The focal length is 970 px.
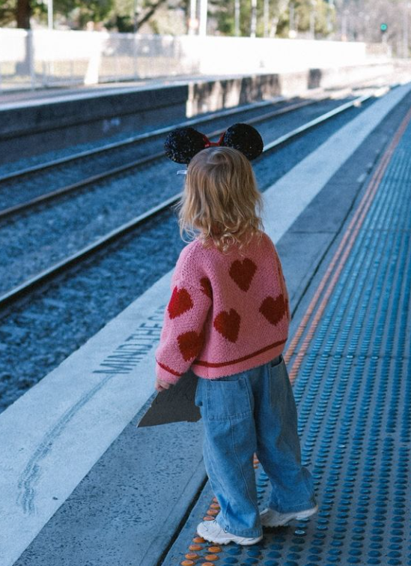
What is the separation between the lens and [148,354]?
5.78m

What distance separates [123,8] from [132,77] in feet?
72.7

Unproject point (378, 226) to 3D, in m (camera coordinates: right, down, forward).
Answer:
(1.67, -0.54, 9.36)

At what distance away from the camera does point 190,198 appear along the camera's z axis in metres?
2.89

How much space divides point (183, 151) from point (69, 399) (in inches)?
87.8

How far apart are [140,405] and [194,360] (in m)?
1.83

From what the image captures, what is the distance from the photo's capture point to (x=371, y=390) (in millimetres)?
4751

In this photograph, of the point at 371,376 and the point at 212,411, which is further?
the point at 371,376

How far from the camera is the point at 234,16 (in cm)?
7931

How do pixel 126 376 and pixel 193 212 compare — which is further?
pixel 126 376

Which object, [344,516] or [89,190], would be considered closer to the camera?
[344,516]

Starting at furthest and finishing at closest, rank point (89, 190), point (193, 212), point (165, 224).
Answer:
point (89, 190) > point (165, 224) > point (193, 212)

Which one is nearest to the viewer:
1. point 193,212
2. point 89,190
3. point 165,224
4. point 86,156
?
point 193,212

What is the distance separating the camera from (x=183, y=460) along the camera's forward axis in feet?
13.2

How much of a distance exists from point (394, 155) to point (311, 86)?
31827 millimetres

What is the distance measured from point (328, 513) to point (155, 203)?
31.1ft

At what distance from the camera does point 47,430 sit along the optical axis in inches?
178

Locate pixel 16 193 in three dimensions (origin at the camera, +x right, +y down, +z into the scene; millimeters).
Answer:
(-2561, -1209, 13150)

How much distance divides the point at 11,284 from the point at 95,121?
13.8m

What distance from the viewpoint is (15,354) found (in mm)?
6422

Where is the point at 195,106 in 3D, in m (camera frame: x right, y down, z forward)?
(-0.31, -5.16, 28.35)

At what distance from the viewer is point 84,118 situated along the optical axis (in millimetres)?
20793

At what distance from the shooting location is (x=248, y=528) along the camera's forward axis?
323cm
